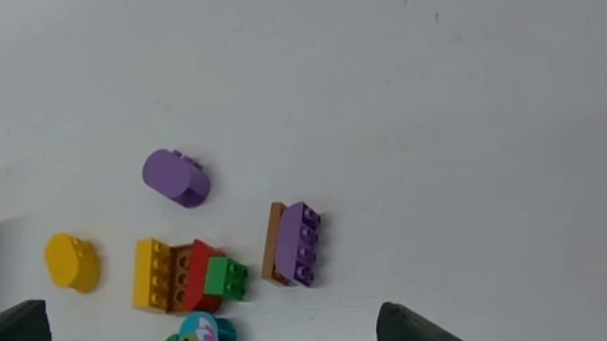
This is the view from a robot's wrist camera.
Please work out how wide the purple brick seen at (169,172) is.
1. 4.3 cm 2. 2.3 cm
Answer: 1. 4.3 cm
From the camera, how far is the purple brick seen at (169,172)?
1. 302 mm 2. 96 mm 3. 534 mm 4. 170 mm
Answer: 3. 534 mm
